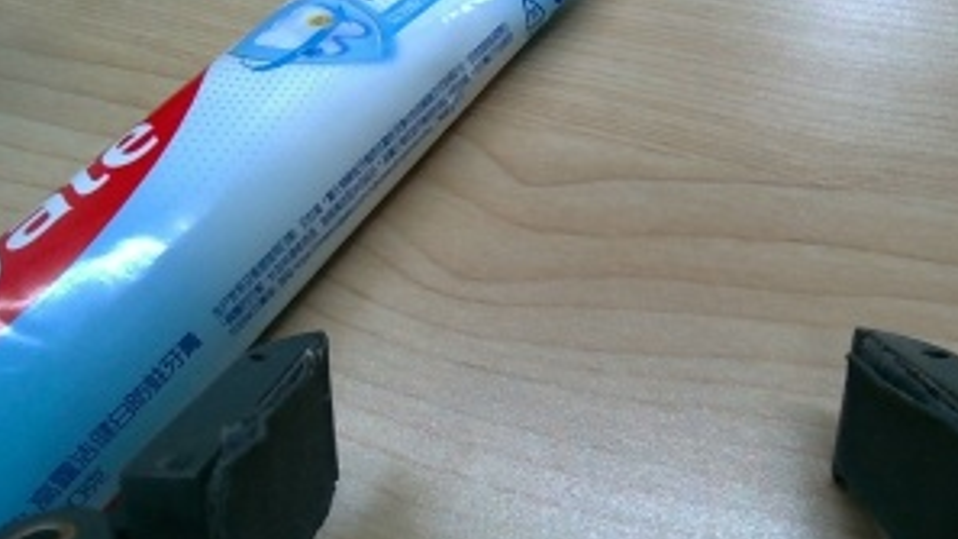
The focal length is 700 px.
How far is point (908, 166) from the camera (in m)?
0.133
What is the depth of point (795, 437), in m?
0.109
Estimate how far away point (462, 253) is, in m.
0.135
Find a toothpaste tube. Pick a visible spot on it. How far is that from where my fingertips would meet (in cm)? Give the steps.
Where the fingertips would meet: pixel (580, 372), depth ≈ 11.2 cm
Toothpaste tube: pixel (24, 379), depth ≈ 9.4 cm
Forward = object depth − fingertip depth = 9.4 − 11.2 = -1.8 cm
Right of the fingertips ≈ -7.6 cm
Down from the fingertips ≈ 0.0 cm
Straight-line distance = √(forward² + right² + down²) = √((-1.8)² + (-7.6)² + 0.0²) = 7.8 cm
